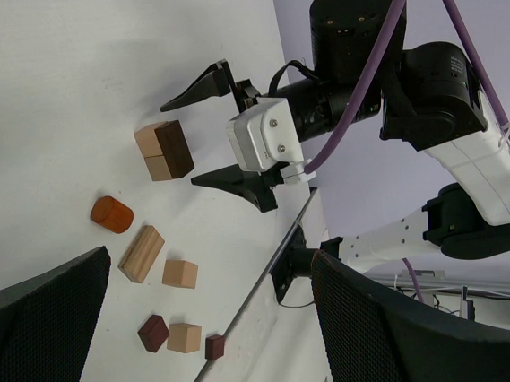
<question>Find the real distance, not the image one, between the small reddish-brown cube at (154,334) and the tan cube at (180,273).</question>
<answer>74 millimeters</answer>
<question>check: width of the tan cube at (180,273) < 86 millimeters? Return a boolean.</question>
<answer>True</answer>
